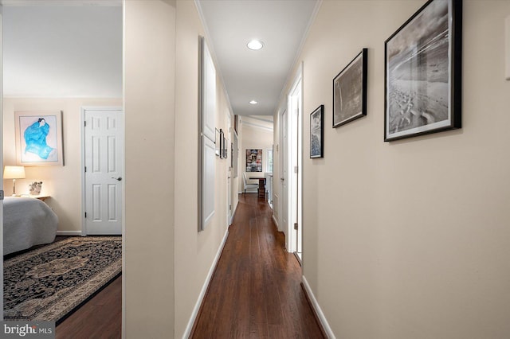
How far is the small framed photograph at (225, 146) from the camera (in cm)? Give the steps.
Edges: (224, 133), (223, 158)
Actual size ≈ 36.2 cm
Apparent size = sqrt((224 - 223)^2 + (158 - 133)^2) = 25 px
Focal length ≈ 240 px
Depth = focal length * actual size / apparent size = 240 * 36.2 / 25 = 347.5 cm
